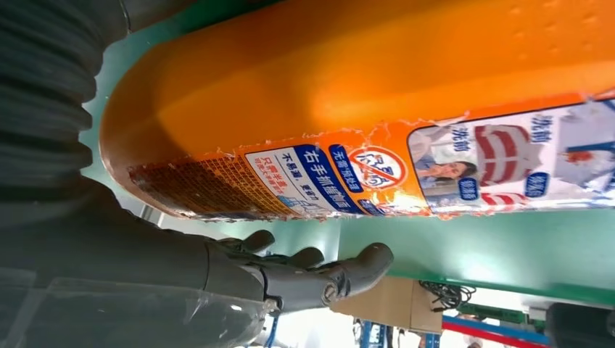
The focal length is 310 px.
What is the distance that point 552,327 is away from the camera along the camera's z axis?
71.3 cm

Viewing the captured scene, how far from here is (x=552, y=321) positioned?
0.712m

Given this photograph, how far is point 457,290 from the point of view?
0.692 meters

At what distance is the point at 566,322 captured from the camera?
2.249ft

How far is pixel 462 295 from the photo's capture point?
2.270 ft

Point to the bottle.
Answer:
(362, 94)
